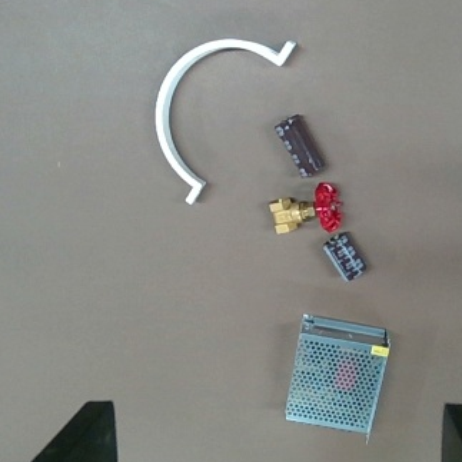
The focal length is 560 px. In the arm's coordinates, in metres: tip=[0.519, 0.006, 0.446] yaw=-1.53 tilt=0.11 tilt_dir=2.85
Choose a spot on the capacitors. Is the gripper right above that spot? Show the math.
Capacitors: at (296, 143)
Going straight down, the gripper lands at: (317, 208)
Offset right in the image ≈ -0.020 m
Offset up in the image ≈ 0.066 m
Image right, in the arm's axes = (cos(yaw), sin(yaw)) = (cos(-1.53), sin(-1.53)) = (0.041, -0.999)
Image up, in the arm's axes = (-sin(yaw), cos(yaw)) = (0.999, 0.041)
Move = offset right × image right + offset up × image up = -0.020 × (0.041, -0.999) + 0.066 × (0.999, 0.041) = (0.065, 0.023) m
New position = tip + move = (0.519, 0.006) + (0.065, 0.023) = (0.584, 0.029) m
Length of the move = √(0.065² + 0.023²) = 0.069 m
Lined up (within 0.02 m)? 0.069 ≥ 0.02, so no
